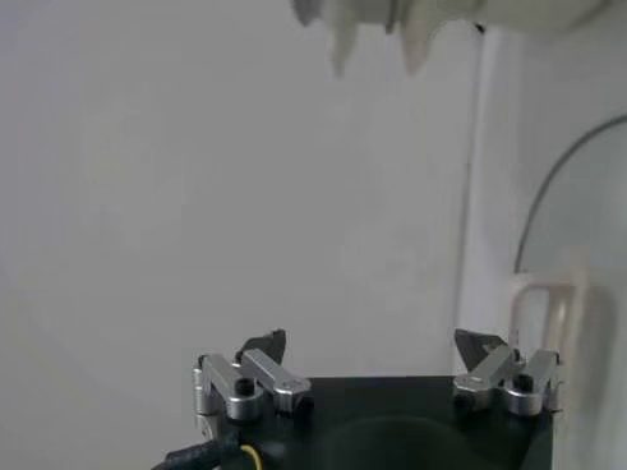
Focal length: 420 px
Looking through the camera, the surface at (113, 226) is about 640 mm away.
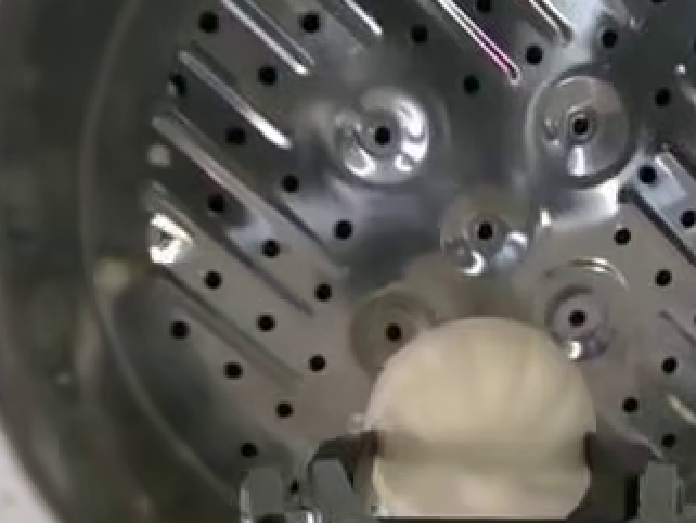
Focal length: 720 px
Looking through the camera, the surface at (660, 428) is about 267 mm away.
